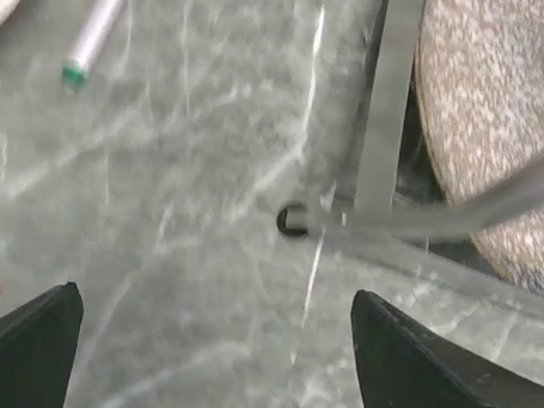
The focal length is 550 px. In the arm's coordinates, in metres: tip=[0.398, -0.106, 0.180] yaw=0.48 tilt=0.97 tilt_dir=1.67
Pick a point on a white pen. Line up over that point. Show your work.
White pen: at (107, 7)
Spot straight below the gripper: (79, 265)
Gap right in the image ≈ 0.011 m
Gap up in the image ≈ 0.138 m
Image right, in the arm's axes = (cos(yaw), sin(yaw)) = (cos(0.48), sin(0.48)) = (0.887, 0.462)
Image up, in the arm's axes = (-sin(yaw), cos(yaw)) = (-0.462, 0.887)
Move = gap right × image right + gap up × image up = 0.011 × (0.887, 0.462) + 0.138 × (-0.462, 0.887) = (-0.054, 0.127) m
New position = tip + move = (0.398, -0.106) + (-0.054, 0.127) = (0.344, 0.021) m
Distance to move = √((-0.054)² + 0.127²) = 0.138 m
Lined up to begin with (within 0.02 m)? 0.138 ≥ 0.02, so no
